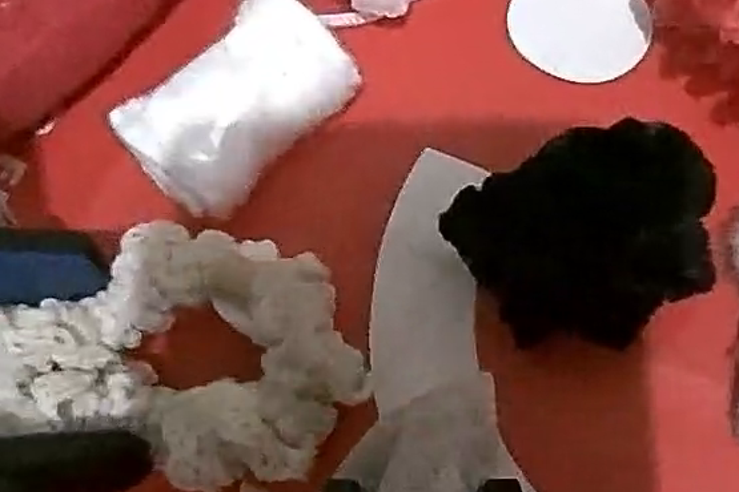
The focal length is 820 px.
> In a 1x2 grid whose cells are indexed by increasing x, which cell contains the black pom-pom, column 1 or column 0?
column 1
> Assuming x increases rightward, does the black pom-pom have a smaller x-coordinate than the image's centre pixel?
no
